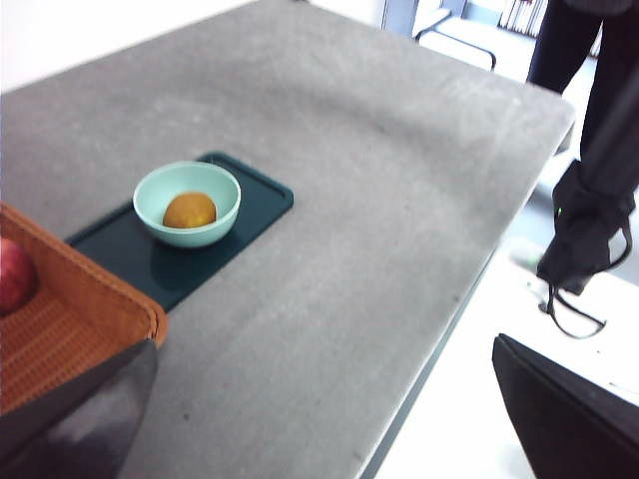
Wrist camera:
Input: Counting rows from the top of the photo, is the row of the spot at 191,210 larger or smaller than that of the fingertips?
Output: smaller
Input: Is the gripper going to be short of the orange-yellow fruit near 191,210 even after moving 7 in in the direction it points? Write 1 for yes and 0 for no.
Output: 1
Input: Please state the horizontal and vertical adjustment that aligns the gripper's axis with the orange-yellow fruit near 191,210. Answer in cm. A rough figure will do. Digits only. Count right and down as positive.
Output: (-16, 8)
